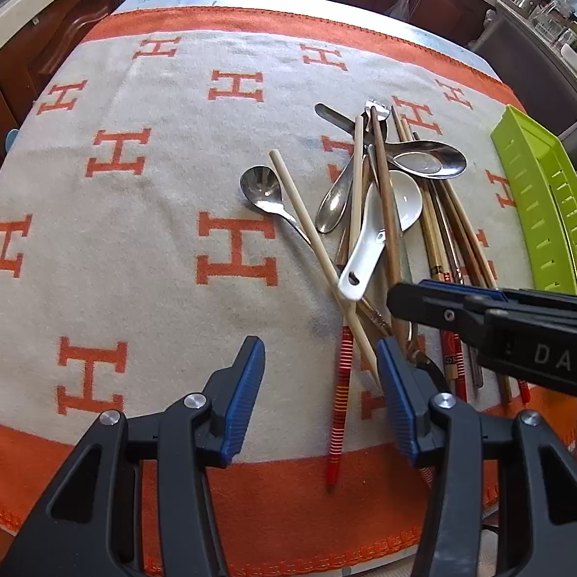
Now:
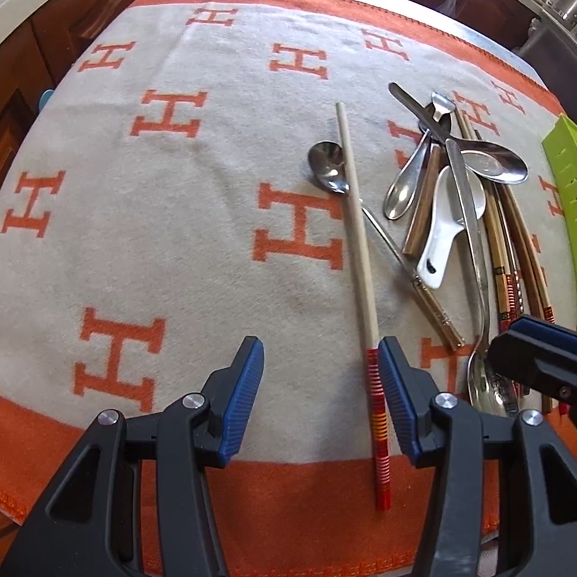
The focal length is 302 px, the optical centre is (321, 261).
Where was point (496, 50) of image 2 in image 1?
[445, 47]
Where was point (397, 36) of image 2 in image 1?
[337, 46]
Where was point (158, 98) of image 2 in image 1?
[107, 138]
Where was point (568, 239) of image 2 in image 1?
[521, 230]
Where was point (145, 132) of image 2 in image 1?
[98, 173]
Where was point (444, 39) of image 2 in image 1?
[387, 43]
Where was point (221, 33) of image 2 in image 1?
[164, 64]
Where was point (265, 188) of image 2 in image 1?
[204, 217]
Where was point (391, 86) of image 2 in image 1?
[317, 106]
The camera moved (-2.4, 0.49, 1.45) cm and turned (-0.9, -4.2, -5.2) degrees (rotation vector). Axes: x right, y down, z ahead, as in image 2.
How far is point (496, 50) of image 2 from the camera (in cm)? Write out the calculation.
In image 1: (445, 47)
Lens distortion: too large to triangulate
Depth: about 35.9 cm
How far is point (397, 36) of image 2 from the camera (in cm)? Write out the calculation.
In image 1: (337, 46)
Lens distortion: too large to triangulate
Depth: about 26.0 cm
